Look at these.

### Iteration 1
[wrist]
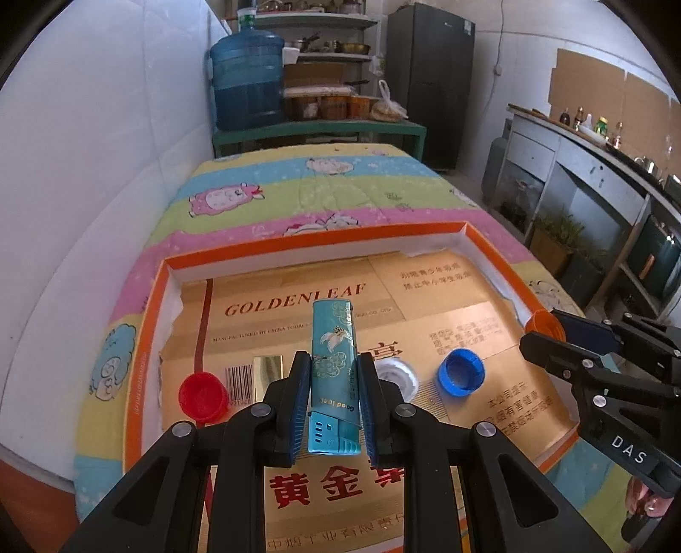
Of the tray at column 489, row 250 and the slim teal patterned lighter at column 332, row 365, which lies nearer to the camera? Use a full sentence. In this photo, of the tray at column 489, row 250 and the slim teal patterned lighter at column 332, row 365, the one closer to the camera is the slim teal patterned lighter.

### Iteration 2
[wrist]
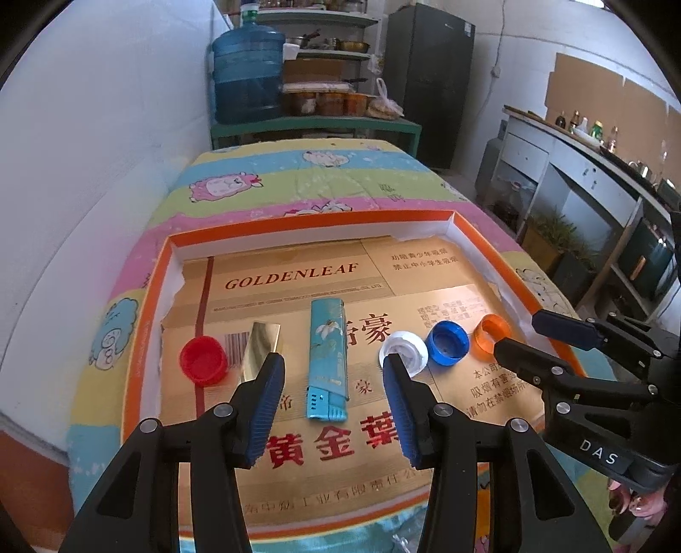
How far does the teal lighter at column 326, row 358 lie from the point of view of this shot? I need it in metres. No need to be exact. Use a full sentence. The depth of the teal lighter at column 326, row 358 is 0.15 m.
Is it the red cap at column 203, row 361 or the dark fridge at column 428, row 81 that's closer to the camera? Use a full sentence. In this photo, of the red cap at column 203, row 361 and the dark fridge at column 428, row 81, the one closer to the camera is the red cap.
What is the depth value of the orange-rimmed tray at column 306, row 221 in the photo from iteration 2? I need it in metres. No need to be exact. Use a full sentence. Looking through the camera, the orange-rimmed tray at column 306, row 221 in the photo from iteration 2 is about 0.23 m away.
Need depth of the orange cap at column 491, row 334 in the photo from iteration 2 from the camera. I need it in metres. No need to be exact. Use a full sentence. The distance between the lens and the orange cap at column 491, row 334 in the photo from iteration 2 is 0.18 m.

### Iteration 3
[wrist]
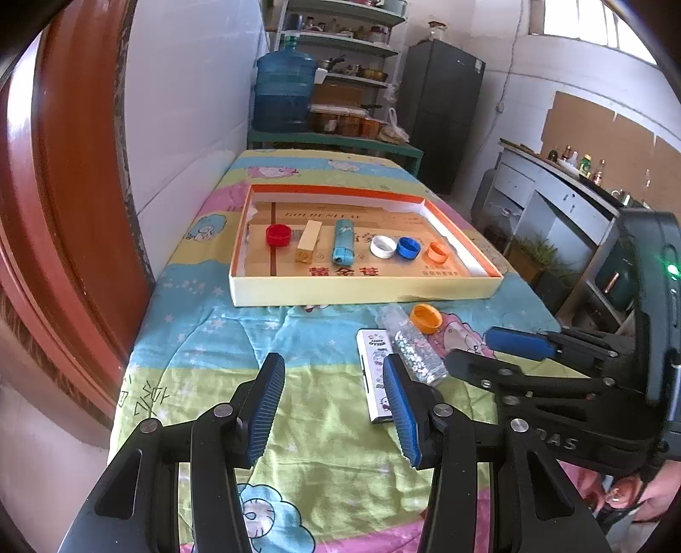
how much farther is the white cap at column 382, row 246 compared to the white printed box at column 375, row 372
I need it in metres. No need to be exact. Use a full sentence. Compared with the white printed box at column 375, row 372, the white cap at column 382, row 246 is farther from the lens by 0.14 m.

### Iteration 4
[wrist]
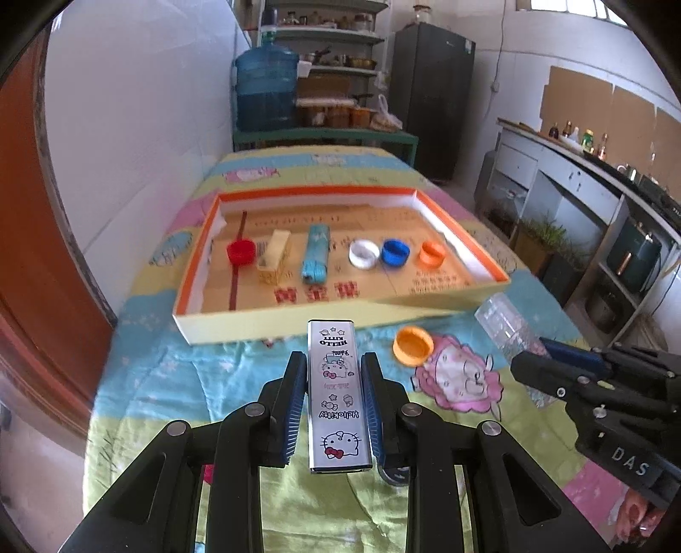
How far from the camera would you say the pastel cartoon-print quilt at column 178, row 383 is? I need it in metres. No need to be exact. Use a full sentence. The depth of the pastel cartoon-print quilt at column 178, row 383 is 0.16 m.
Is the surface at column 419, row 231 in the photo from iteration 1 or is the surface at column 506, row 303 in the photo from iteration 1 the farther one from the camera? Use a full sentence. From the camera's viewpoint, the farther of the surface at column 419, row 231 in the photo from iteration 1 and the surface at column 506, row 303 in the photo from iteration 1 is the surface at column 419, row 231 in the photo from iteration 1.
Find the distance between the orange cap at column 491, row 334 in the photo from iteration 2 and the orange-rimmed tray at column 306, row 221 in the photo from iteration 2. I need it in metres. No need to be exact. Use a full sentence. The distance of the orange cap at column 491, row 334 in the photo from iteration 2 from the orange-rimmed tray at column 306, row 221 in the photo from iteration 2 is about 0.19 m.

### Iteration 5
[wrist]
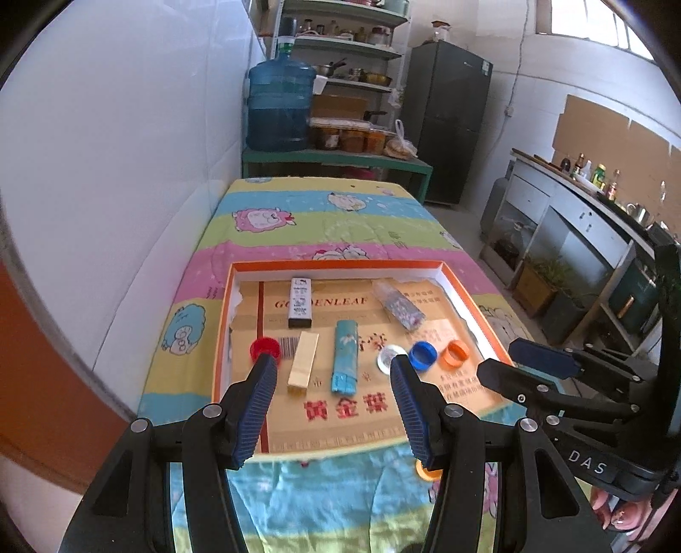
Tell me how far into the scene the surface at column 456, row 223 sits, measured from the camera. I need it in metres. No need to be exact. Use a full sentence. The range from the camera to the surface at column 456, row 223 is 1.91 m.

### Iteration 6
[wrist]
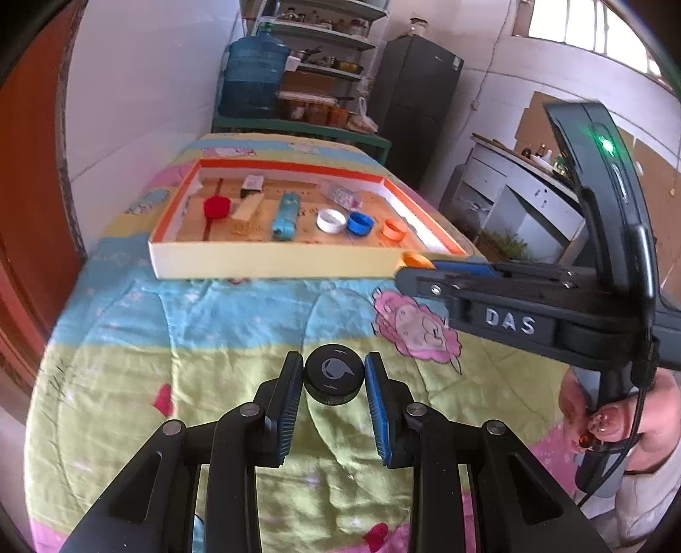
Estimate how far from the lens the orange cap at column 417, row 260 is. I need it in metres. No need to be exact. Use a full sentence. From the viewpoint of this photo, the orange cap at column 417, row 260 is 0.18 m away.
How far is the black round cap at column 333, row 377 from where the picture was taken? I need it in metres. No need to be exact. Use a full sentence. The depth of the black round cap at column 333, row 377 is 0.11 m.
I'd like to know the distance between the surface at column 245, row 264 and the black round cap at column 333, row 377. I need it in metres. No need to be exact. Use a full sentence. As the crow flies, the surface at column 245, row 264 to the black round cap at column 333, row 377 is 0.12 m.
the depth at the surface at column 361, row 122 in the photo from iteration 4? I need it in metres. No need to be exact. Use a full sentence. The surface at column 361, row 122 in the photo from iteration 4 is at a depth of 1.01 m.
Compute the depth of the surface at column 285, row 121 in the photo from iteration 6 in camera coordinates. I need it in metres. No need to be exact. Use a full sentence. The distance from the camera to the surface at column 285, row 121 in the photo from iteration 6 is 0.92 m.
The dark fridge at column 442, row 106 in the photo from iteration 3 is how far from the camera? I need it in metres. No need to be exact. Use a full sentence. The range from the camera to the dark fridge at column 442, row 106 in the photo from iteration 3 is 1.65 m.
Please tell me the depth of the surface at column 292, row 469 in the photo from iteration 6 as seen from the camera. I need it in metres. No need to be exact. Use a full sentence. The surface at column 292, row 469 in the photo from iteration 6 lies at roughly 0.11 m from the camera.
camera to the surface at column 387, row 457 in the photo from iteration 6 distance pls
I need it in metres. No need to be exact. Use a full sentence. From the lens, the surface at column 387, row 457 in the photo from iteration 6 is about 0.06 m away.
